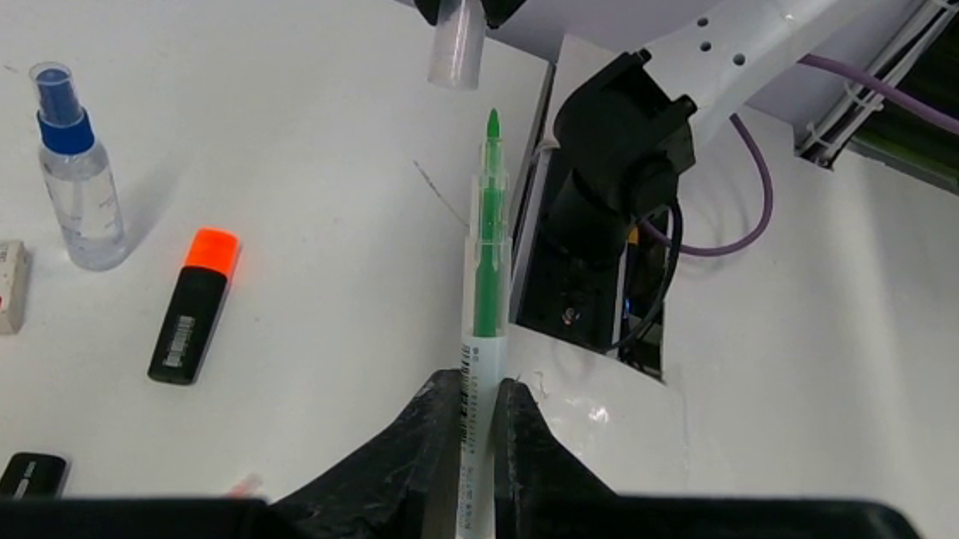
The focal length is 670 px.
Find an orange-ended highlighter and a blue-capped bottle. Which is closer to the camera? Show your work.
Orange-ended highlighter: at (216, 248), depth: about 41.6 cm
Blue-capped bottle: at (74, 159), depth: about 33.6 cm
Compare the depths: 33.6 < 41.6
Closer to the camera: blue-capped bottle
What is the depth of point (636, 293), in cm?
52.3
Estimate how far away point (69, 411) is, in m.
0.350
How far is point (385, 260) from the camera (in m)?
0.473
